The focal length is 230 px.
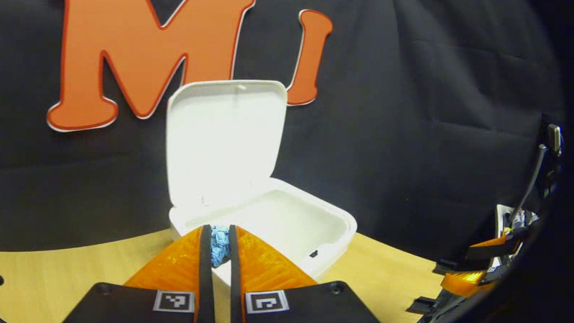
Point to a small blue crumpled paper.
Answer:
[220, 245]

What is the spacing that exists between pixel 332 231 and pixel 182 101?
298 millimetres

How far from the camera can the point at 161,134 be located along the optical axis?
1.269ft

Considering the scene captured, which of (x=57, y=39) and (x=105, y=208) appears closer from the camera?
(x=57, y=39)

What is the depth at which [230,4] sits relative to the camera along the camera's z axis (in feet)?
1.082

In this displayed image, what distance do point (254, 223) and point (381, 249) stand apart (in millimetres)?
415

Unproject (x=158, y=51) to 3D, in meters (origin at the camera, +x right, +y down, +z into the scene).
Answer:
(-0.196, -0.197, 0.282)

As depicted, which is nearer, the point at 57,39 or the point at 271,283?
the point at 271,283

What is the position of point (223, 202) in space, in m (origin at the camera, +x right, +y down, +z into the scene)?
(-0.098, 0.076, 0.351)

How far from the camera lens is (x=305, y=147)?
30.06 inches

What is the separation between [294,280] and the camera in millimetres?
91

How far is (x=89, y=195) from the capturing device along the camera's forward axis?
33.8 centimetres

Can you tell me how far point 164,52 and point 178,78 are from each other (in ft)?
0.200

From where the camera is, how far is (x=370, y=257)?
56.2 cm

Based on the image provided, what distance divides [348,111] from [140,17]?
790mm

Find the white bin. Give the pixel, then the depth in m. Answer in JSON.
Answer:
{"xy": [297, 227], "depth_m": 0.392}

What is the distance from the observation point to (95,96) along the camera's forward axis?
9.77 inches

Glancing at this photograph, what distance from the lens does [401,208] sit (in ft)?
2.673
